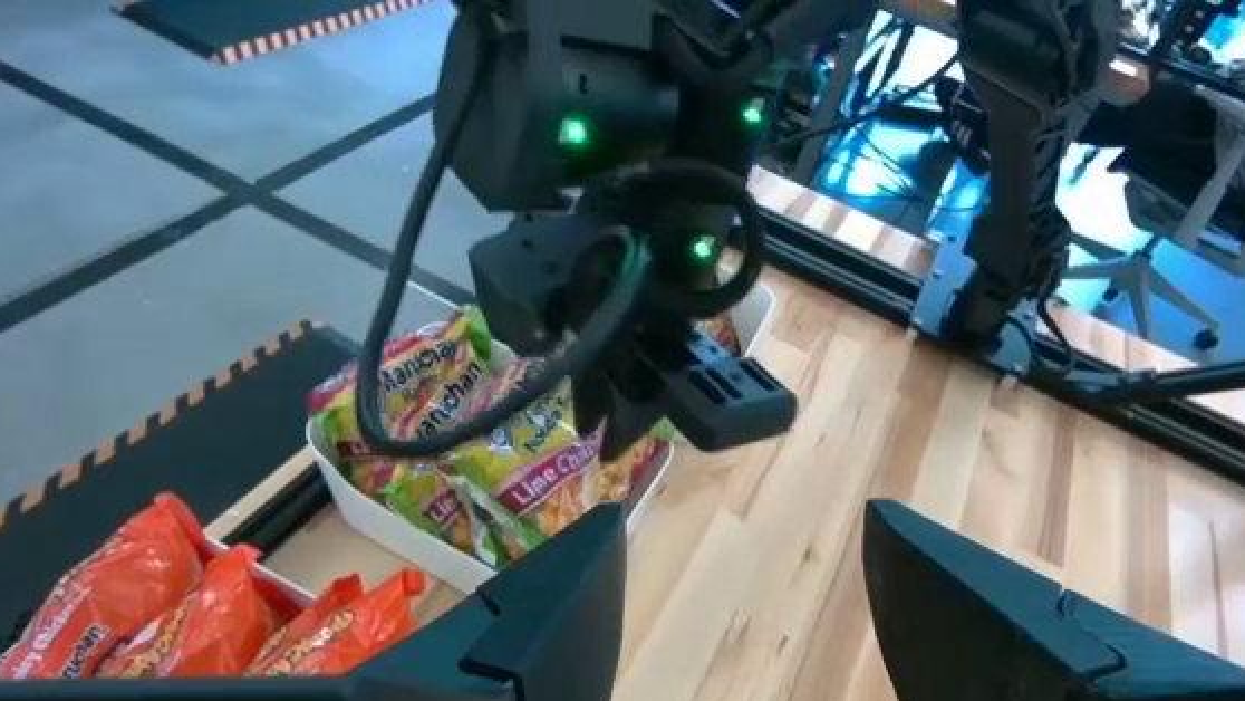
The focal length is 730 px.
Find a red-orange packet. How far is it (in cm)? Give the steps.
Position in the image: (126, 583)
Endpoints: (67, 572), (123, 639)
Apparent span = √((123 - 67)² + (639 - 572)²) = 87 px
True span ≈ 3.8 cm
Depth = focal length × true span / apparent span = 730 × 3.8 / 87 = 31.9 cm
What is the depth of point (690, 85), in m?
0.26
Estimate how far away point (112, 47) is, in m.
2.28
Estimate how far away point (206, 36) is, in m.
2.41
